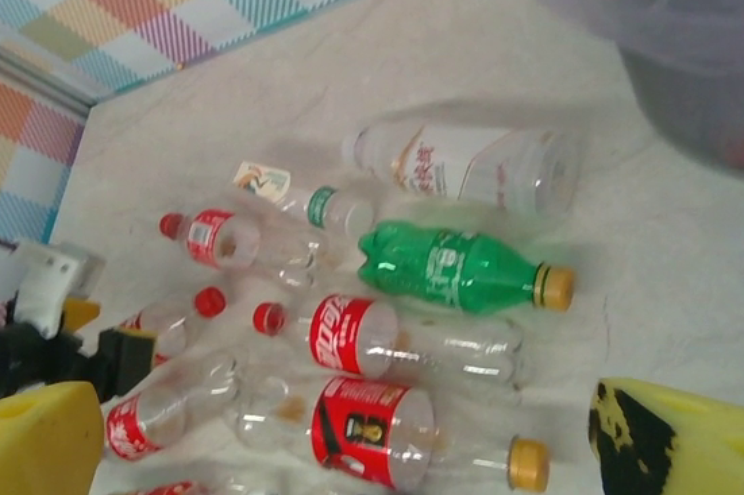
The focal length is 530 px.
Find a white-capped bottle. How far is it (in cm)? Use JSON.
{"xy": [520, 171], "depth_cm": 36.9}
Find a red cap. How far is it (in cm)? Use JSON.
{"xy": [268, 320], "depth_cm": 48.0}
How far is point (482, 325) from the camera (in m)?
0.367
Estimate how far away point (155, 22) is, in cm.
76.6
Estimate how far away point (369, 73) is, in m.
0.582
